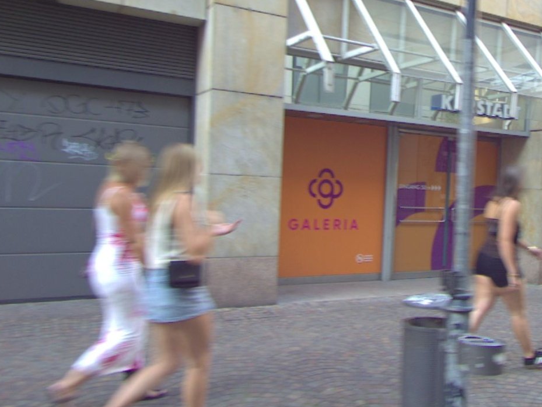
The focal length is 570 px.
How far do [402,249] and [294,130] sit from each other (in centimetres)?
247

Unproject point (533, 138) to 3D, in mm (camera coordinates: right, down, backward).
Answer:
(4130, -983, -8493)

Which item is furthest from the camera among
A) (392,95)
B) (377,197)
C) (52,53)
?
(377,197)

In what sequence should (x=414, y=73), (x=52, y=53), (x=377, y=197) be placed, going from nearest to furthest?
(x=52, y=53), (x=414, y=73), (x=377, y=197)

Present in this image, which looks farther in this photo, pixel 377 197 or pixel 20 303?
pixel 377 197

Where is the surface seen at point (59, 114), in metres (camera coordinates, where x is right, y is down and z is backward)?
(-2.23, -0.92, -6.73)

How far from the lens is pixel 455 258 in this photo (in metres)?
2.84

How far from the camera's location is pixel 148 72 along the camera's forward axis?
6915 mm

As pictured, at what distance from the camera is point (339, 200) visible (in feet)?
27.3

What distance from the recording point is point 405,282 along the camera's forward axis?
27.9 ft

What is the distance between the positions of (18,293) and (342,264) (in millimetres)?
4067

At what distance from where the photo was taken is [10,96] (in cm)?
655

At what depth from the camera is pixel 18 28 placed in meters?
6.49

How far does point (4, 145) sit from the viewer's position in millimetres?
6577

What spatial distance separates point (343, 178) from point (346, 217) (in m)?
0.54

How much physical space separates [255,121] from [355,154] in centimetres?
222

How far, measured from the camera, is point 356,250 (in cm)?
848

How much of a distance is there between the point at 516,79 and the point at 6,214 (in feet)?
21.9

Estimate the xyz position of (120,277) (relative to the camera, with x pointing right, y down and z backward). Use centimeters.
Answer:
(-80, 39, -333)

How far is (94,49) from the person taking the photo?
6.72m

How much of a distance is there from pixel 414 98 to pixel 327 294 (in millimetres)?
2974

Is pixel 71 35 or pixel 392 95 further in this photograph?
pixel 71 35
